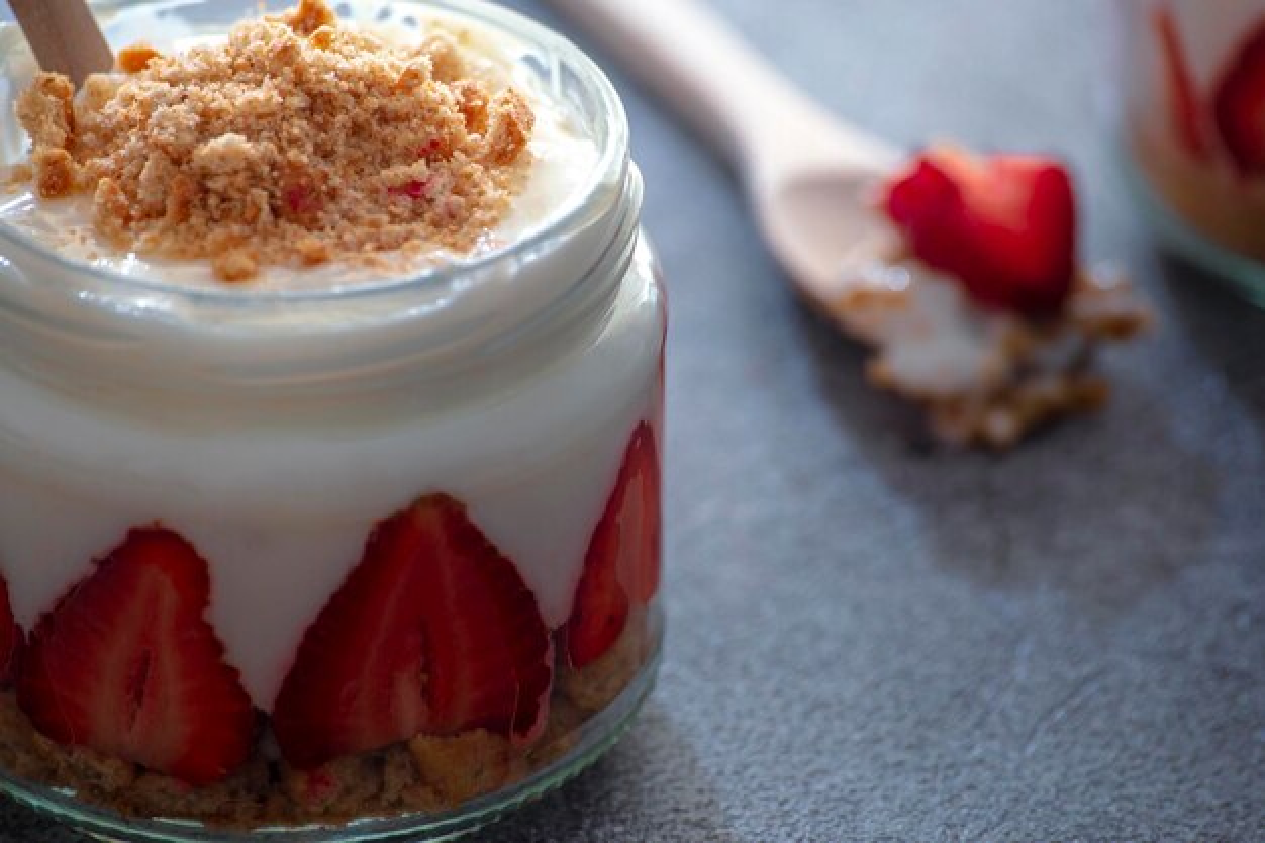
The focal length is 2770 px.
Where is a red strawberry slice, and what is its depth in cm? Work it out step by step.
Position in the image: (419, 643)
Edges: (277, 740), (518, 575)
Apparent size = √((518 - 277)² + (740 - 575)²) = 292 px
Real size ≈ 3.3 cm
Depth = focal length × real size / apparent size = 2770 × 3.3 / 292 = 31.3 cm
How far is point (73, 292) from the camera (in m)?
0.297
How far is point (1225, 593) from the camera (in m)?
0.400
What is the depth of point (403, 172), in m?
0.317
